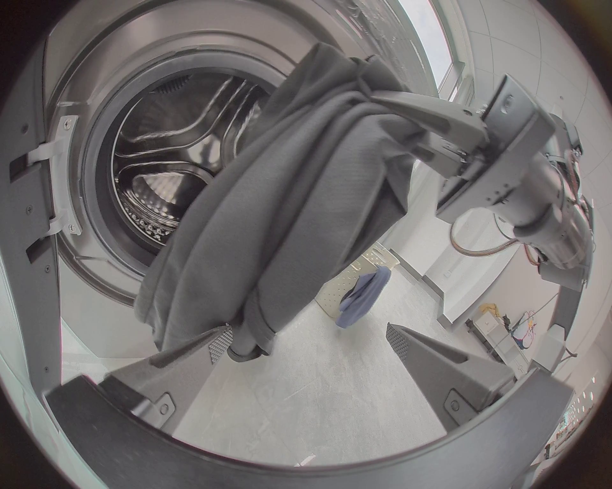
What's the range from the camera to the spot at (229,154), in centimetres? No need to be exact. Around 38 cm.
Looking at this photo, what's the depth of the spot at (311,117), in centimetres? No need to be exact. Around 8 cm.
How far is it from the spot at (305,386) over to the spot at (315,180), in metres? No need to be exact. Around 0.61 m.
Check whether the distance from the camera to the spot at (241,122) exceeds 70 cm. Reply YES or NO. NO.
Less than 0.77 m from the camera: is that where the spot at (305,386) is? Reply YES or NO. YES.
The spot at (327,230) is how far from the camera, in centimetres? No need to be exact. Around 8 cm.
